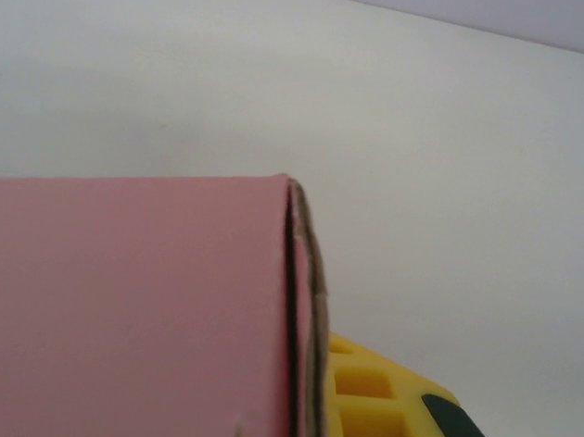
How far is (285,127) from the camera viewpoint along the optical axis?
1.034 feet

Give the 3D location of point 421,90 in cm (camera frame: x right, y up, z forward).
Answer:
(13.1, 13.0, 36.5)

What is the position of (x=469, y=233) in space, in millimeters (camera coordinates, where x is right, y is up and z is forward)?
(148, -13, 299)

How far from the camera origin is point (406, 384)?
0.224 ft

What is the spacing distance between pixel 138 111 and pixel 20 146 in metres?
0.09

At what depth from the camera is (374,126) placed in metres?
0.33

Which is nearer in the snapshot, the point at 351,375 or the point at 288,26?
the point at 351,375

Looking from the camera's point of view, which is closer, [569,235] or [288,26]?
[569,235]

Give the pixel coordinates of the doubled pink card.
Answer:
[134, 303]

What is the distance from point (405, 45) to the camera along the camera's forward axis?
1.284 feet

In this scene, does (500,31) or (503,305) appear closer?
(503,305)

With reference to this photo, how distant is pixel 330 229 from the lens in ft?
0.92

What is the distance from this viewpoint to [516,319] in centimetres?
27.3

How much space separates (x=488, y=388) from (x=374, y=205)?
0.15 m

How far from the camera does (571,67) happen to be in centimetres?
42.3

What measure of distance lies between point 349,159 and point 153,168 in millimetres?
160

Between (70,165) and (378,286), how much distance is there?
0.24 m

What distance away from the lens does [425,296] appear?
269 mm
